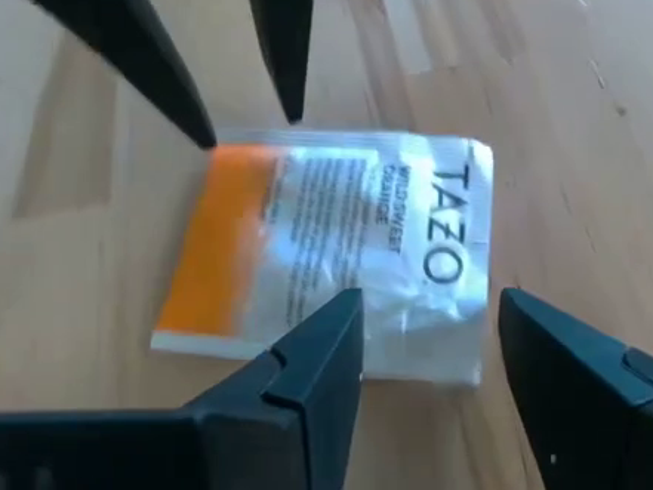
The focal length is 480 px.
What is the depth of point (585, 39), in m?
0.147
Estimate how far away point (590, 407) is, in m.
0.068
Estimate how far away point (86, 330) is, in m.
0.127
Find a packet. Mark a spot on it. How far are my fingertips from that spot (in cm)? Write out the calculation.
Where the fingertips would meet: pixel (442, 307), depth ≈ 10.9 cm
Packet: pixel (333, 210), depth ≈ 12.7 cm
Forward = object depth - fingertip depth = 12.7 - 10.9 = 1.8 cm
Right of the fingertips ≈ -2.7 cm
Down from the fingertips ≈ -2.2 cm
Distance = √(forward² + right² + down²) = √(1.8² + (-2.7)² + (-2.2)²) = 3.9 cm
